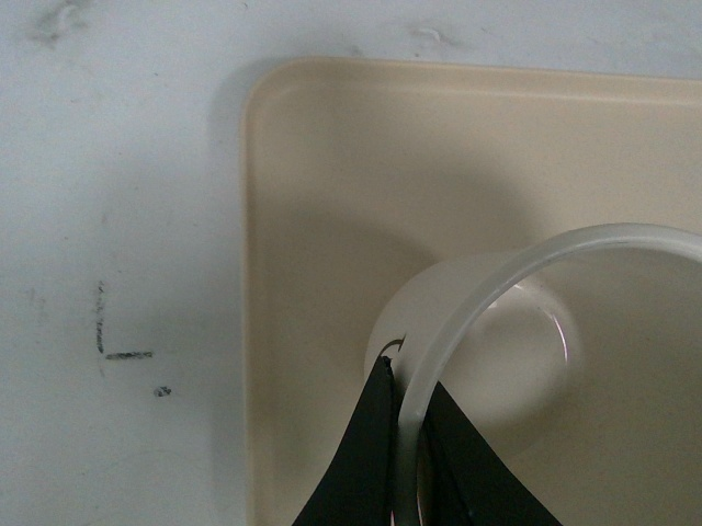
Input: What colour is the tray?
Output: Beige
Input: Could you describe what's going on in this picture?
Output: A pair of dark gripper fingers is at the rim of a whitish, translucent cup, with one finger on either side of its wall. Beneath the cup is a beige tray with rounded corners, on a scuffed white surface. A few short black marks are drawn on the surface to the left of the tray.
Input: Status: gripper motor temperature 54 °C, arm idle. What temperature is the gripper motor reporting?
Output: 54 °C
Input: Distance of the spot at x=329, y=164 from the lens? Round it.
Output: Approximately 19 cm
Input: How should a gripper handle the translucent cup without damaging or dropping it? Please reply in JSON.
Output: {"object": "translucent cup", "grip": "pinch the wall at the rim with one finger inside and one outside", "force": "gentle, so the wall doesn't bend", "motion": "lift slowly and keep it upright"}
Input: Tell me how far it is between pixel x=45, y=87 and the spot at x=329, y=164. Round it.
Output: Approximately 12 cm
